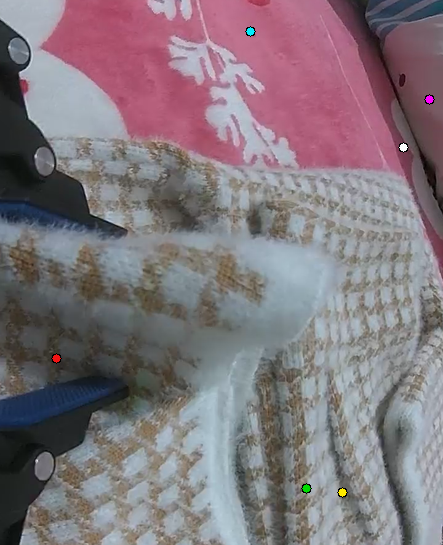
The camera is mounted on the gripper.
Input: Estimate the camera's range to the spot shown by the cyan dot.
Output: Looks like 23.8 cm.
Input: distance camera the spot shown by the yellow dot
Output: Its depth is about 14.9 cm.
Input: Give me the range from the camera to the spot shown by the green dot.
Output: 12.8 cm from the camera.
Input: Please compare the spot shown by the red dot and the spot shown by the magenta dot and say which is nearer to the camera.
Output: the spot shown by the red dot
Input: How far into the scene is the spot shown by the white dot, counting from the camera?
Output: Looks like 39.9 cm.
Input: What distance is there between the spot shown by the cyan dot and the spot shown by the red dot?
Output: roughly 25.6 cm
